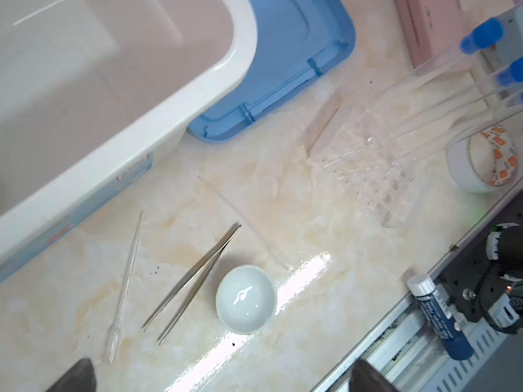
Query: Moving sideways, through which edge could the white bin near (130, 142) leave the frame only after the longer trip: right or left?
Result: right
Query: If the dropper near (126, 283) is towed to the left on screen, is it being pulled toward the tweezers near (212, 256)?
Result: no
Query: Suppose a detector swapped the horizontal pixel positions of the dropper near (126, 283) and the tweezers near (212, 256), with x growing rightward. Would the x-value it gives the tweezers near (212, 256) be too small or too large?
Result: too small
